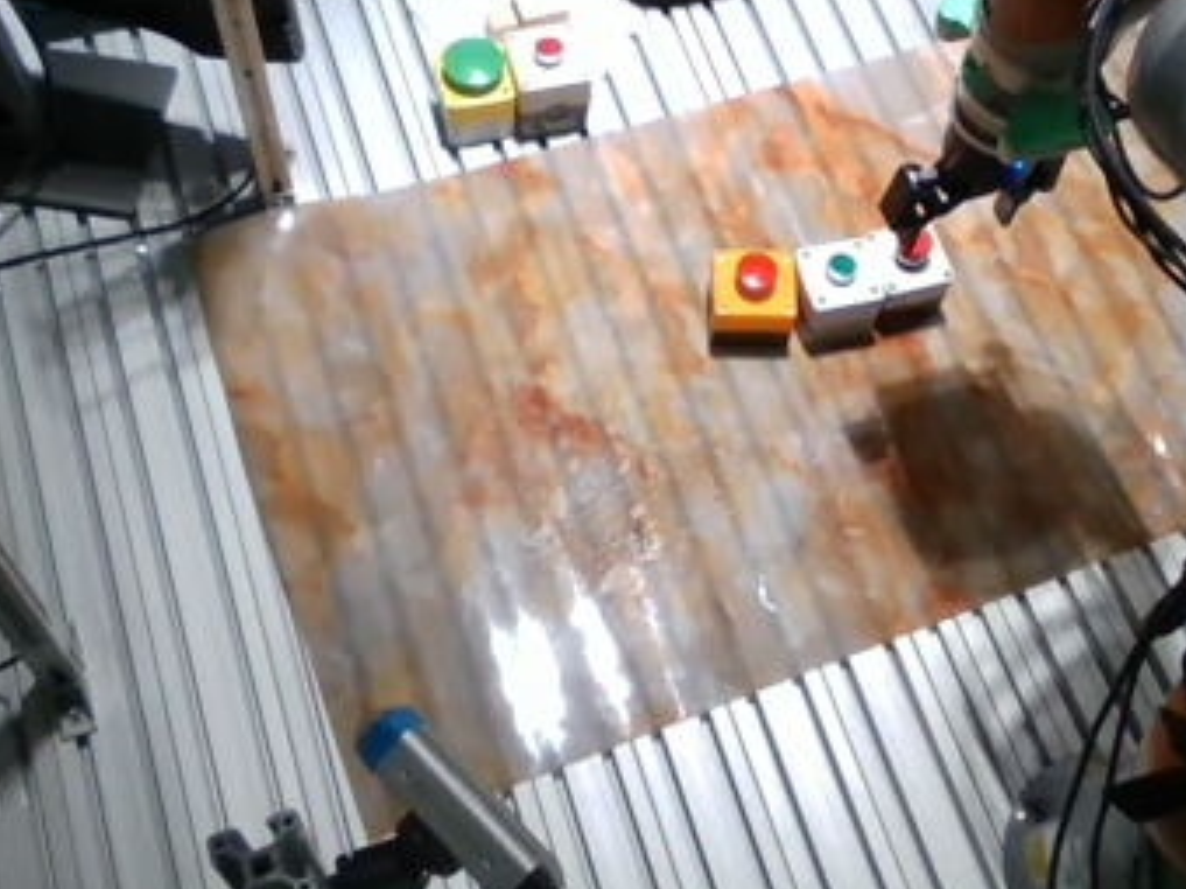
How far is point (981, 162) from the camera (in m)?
1.20
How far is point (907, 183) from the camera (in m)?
1.24
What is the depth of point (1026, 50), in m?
1.07
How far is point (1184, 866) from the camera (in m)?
0.97
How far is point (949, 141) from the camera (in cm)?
122.5
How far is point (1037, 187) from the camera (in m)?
1.31
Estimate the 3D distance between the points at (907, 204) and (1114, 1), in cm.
28.2
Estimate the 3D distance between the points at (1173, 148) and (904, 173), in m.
0.38
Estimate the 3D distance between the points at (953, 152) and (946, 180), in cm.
2.7
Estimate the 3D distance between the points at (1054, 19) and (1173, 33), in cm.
16.4
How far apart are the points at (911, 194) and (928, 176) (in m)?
0.02
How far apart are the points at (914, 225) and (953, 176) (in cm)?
6.1
